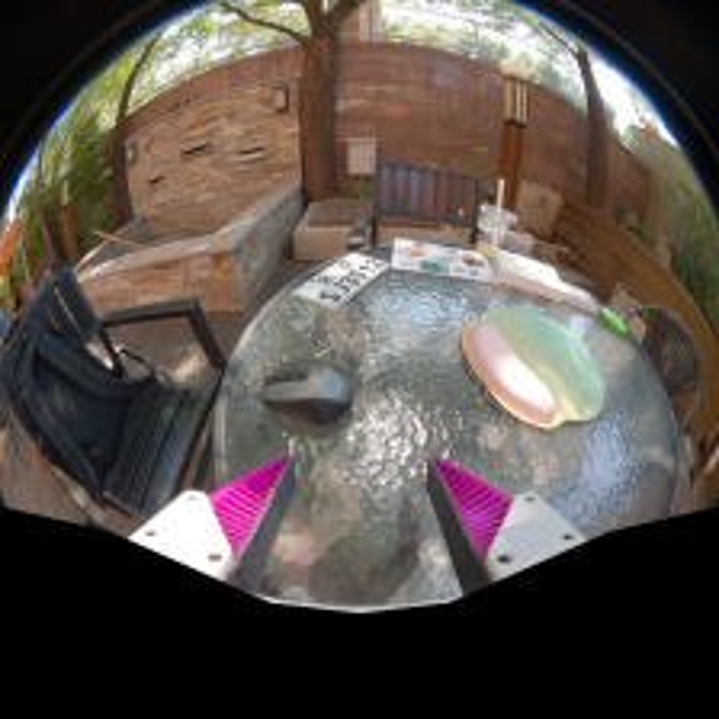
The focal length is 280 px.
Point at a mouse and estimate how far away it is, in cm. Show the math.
Pixel: (309, 389)
Opposite edges: (299, 418), (317, 363)
Apparent size = √((317 - 299)² + (418 - 363)²) = 58 px
Real size ≈ 5.7 cm
Distance from the camera = focal length · real size / apparent size = 280 · 5.7 / 58 = 27.5 cm
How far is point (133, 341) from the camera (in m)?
1.439
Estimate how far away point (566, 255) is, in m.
2.496
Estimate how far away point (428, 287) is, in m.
0.456
